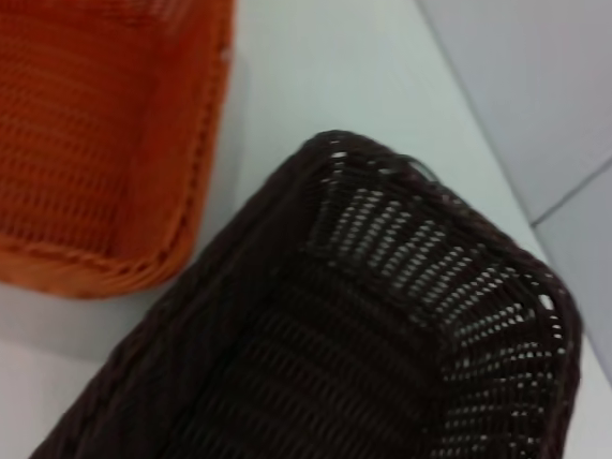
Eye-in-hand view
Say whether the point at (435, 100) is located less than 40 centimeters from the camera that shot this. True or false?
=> false
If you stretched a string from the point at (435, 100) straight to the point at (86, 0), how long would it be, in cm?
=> The distance is about 31.8 centimeters.
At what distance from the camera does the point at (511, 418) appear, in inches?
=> Approximately 14.4 inches.
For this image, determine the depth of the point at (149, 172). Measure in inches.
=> About 15.6 inches.
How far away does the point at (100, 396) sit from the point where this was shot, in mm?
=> Depth: 254 millimeters.
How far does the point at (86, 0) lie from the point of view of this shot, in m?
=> Around 0.467 meters.
